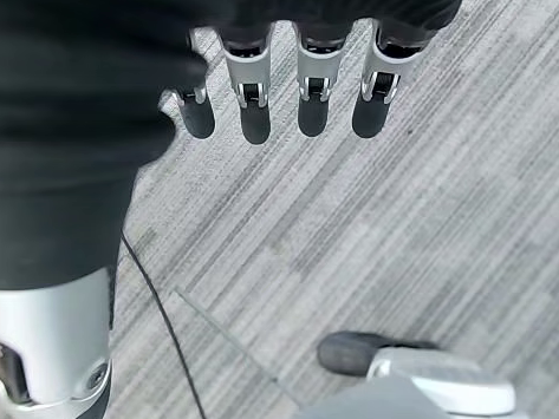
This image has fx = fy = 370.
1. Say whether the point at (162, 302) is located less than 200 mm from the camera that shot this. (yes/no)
no
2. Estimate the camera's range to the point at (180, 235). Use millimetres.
568 mm
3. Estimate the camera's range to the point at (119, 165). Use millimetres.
58 mm
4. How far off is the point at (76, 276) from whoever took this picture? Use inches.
2.4 in
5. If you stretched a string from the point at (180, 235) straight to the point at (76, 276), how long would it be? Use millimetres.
522 mm
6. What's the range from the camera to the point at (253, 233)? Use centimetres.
55.7 cm
